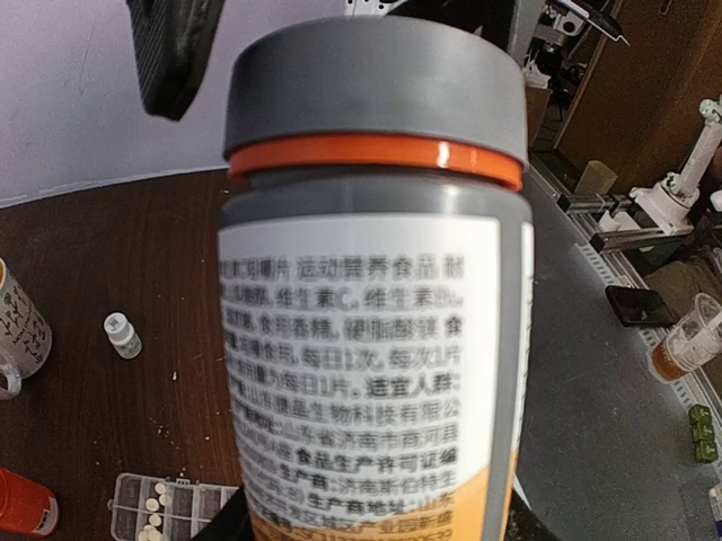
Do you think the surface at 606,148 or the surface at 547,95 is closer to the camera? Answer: surface at 547,95
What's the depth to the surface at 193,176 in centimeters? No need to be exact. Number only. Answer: 56
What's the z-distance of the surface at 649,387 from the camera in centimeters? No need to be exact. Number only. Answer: 44
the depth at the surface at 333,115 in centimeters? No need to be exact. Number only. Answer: 4
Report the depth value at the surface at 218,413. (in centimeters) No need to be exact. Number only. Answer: 34
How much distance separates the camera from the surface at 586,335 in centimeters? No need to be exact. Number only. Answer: 48
